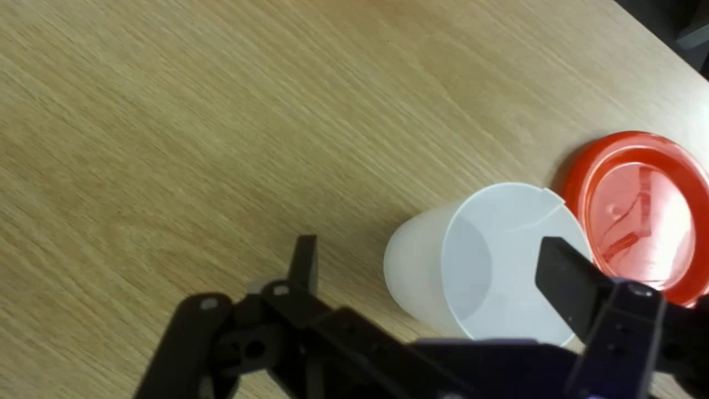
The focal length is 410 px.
- Which is at a greater distance from the camera, the point at column 279, row 188 or the point at column 408, row 379?
[A] the point at column 408, row 379
[B] the point at column 279, row 188
- [B] the point at column 279, row 188
- How far is the point at column 56, row 194 from where the picture was taken?
[A] 36.9 centimeters
[B] 67.5 centimeters
[C] 11.0 centimeters
[D] 20.1 centimeters
- [D] 20.1 centimeters
- Quick check: how far is the point at column 56, row 194 from the point at column 224, row 187?
[A] 7.9 centimeters
[B] 15.4 centimeters
[C] 29.8 centimeters
- [A] 7.9 centimeters
